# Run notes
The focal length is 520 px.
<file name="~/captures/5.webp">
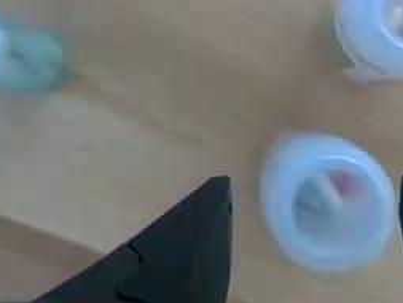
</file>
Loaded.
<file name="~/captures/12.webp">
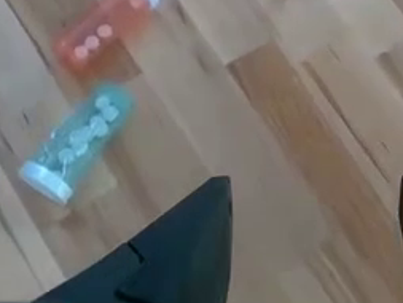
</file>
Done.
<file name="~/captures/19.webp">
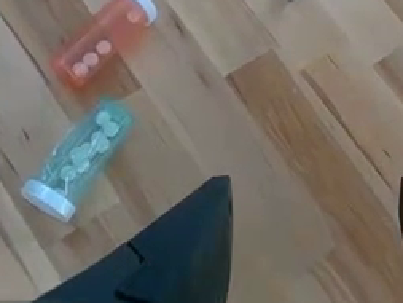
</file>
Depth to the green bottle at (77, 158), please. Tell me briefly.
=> 27.2 centimeters or so.
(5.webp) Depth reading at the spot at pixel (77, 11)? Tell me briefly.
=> 18.7 centimeters or so.
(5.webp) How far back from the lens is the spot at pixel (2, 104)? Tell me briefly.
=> I'd say 19.0 centimeters.
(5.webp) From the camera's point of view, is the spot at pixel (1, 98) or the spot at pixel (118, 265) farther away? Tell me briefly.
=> It would be the spot at pixel (1, 98).
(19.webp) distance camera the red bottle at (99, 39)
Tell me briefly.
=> I'd estimate 30.6 centimeters.
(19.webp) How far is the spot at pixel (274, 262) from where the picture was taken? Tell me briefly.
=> The spot at pixel (274, 262) sits about 28.0 centimeters away.
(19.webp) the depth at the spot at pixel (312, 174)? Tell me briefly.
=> 29.8 centimeters or so.
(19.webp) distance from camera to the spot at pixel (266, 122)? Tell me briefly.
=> Maybe 30.5 centimeters.
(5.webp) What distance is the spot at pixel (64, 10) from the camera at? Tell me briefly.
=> It's 18.7 centimeters away.
